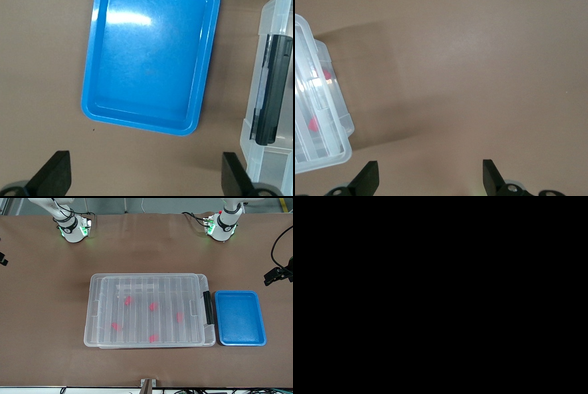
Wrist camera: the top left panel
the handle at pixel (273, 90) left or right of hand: right
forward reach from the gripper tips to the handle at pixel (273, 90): 9.6 inches
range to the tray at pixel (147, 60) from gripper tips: 16.8 inches
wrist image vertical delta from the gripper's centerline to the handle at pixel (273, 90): up: 0.3 inches
